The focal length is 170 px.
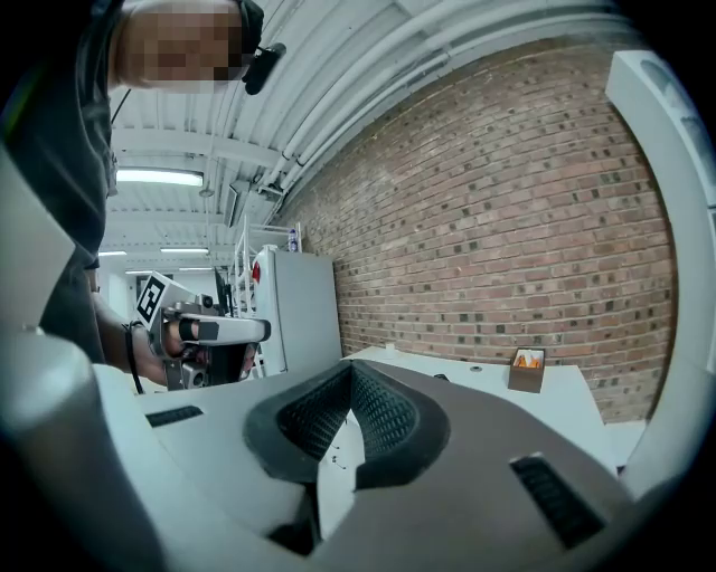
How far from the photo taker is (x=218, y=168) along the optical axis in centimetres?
163.9

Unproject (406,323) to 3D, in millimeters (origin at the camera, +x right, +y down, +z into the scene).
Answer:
(322, 278, 1016)

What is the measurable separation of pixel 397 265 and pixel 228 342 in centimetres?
100.5

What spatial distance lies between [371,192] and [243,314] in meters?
2.096

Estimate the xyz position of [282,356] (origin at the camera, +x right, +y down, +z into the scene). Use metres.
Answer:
(-0.491, 0.523, 1.023)

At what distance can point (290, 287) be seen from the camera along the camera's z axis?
113.4 centimetres

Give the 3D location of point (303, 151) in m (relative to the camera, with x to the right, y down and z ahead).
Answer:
(-0.541, -1.341, 1.472)

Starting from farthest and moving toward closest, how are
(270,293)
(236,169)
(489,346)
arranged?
(236,169) > (270,293) > (489,346)

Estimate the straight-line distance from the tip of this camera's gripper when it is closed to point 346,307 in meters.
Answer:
1.344

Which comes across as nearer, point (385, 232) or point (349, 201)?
point (385, 232)

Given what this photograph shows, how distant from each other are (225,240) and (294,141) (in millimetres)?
3821

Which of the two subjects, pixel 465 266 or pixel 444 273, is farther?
pixel 444 273

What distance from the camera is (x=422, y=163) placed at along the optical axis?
0.878 meters

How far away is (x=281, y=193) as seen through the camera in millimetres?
1959

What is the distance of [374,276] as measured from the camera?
119.7 cm

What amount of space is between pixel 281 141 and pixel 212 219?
2.299 m

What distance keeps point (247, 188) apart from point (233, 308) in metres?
2.038

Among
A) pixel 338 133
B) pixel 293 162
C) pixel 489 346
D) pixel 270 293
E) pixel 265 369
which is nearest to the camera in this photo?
pixel 489 346

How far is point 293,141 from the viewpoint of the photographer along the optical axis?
1200 mm

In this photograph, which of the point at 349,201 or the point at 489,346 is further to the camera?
the point at 349,201

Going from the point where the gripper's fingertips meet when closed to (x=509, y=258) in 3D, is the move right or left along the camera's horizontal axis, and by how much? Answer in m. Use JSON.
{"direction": "right", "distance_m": 0.707}

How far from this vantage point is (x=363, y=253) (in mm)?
1269

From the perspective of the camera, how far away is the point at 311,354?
3.863 feet

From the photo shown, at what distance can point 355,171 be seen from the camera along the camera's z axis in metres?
1.293

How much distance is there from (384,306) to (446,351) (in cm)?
49.0

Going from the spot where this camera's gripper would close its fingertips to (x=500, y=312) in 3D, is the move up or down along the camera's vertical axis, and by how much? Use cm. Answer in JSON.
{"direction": "down", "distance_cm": 10.2}

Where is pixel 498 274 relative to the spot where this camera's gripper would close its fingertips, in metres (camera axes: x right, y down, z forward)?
(0.672, -0.077, 0.540)
